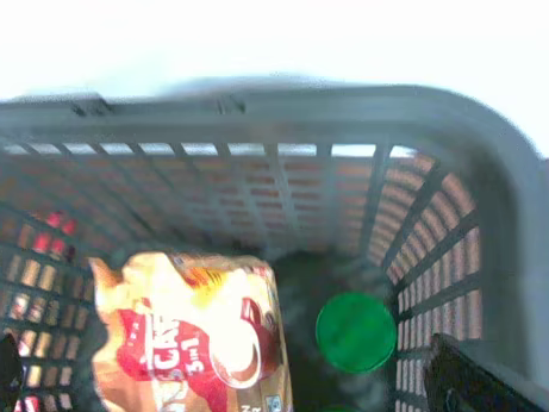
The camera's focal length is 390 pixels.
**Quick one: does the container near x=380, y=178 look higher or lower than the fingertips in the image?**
In the image, the container near x=380, y=178 appears higher than the fingertips.

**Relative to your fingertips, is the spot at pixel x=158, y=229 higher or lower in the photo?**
In the photo, the spot at pixel x=158, y=229 appears higher than the fingertips.

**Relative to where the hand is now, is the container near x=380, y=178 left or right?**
Going by the photo, right.

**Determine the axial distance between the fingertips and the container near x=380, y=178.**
19.3 centimetres from the fingertips.

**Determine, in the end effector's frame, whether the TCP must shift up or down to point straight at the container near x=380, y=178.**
Move the gripper down.

